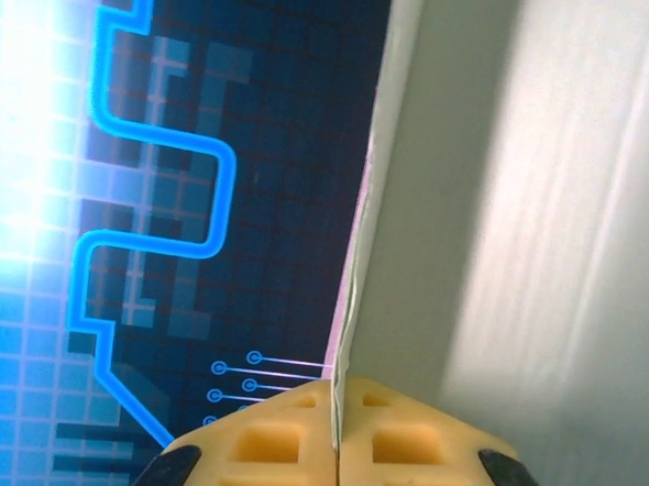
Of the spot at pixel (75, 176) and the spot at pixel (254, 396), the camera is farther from the spot at pixel (254, 396).
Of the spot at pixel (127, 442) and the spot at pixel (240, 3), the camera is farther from the spot at pixel (127, 442).
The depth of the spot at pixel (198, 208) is 0.47 m.
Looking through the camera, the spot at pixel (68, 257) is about 0.46 m away.
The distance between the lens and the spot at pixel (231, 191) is 0.47 m.
